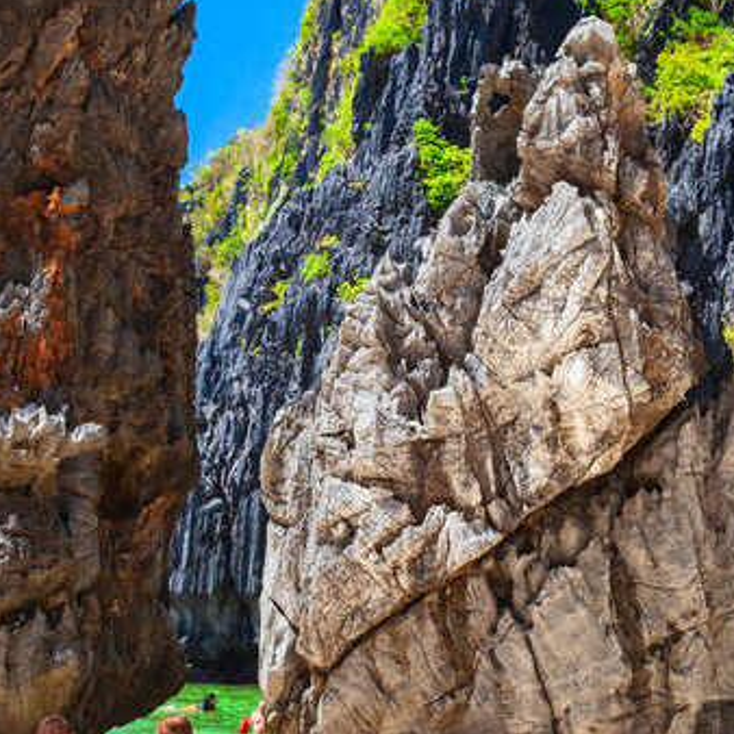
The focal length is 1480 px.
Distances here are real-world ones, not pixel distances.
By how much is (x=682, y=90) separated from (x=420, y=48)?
15729 millimetres

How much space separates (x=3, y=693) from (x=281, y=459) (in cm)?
566

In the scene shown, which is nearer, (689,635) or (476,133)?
(689,635)

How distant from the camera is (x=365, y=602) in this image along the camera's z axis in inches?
446

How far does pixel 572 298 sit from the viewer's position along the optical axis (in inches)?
448

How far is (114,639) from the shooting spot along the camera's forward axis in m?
18.2

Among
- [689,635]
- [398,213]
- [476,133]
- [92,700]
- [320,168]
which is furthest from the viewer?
[320,168]

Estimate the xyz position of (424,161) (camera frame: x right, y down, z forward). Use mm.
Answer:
(2411, -8529, 61229)

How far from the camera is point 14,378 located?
1804cm

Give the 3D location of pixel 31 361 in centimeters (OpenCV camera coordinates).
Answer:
(-398, -8, 1805)

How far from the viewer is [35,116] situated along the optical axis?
754 inches

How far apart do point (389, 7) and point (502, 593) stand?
61584 mm

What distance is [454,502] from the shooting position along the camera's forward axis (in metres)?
11.4

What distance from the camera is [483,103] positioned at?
1437 cm

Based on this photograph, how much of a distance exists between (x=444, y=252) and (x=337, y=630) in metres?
3.31

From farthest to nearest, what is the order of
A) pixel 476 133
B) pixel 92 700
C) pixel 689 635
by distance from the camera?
pixel 92 700, pixel 476 133, pixel 689 635

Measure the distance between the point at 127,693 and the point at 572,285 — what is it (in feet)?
31.7

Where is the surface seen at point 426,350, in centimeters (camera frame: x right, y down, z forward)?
(50, -14, 1222)

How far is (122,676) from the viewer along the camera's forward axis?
18.3 meters

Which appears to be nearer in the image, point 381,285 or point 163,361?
point 381,285

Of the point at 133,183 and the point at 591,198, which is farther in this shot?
the point at 133,183

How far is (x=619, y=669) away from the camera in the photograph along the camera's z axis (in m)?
10.9

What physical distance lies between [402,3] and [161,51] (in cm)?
5108
